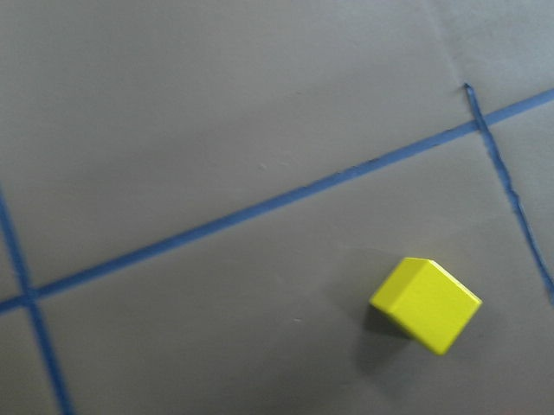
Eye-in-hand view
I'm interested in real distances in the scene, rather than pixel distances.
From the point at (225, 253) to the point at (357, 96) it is 17.6 centimetres.
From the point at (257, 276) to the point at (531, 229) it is 24.1 centimetres.
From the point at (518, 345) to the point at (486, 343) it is 2.8 centimetres.
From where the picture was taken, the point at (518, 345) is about 33.8 centimetres away.
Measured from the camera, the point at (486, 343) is 33.6 centimetres away.
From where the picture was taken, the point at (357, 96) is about 34.8 centimetres away.
